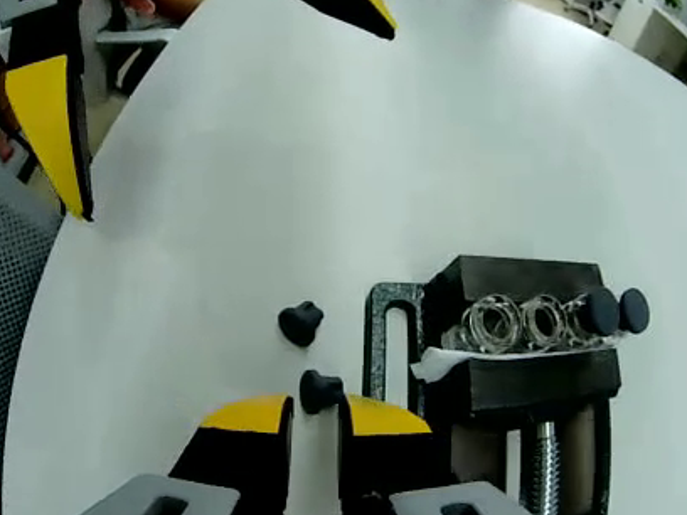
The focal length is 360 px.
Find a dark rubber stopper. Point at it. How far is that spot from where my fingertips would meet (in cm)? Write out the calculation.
Where the fingertips would meet: at (318, 387), depth ≈ 12.5 cm
Dark rubber stopper: at (300, 320), depth ≈ 14.4 cm
Ahead = object depth - fingertip depth = 14.4 - 12.5 = 1.9 cm
Right of the fingertips ≈ -0.7 cm
Down from the fingertips ≈ -2.2 cm
Distance = √(ahead² + right² + down²) = √(1.9² + (-0.7)² + (-2.2)²) = 3.0 cm
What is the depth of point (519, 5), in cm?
40.7
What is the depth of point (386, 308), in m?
0.155
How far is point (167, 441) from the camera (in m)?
0.123
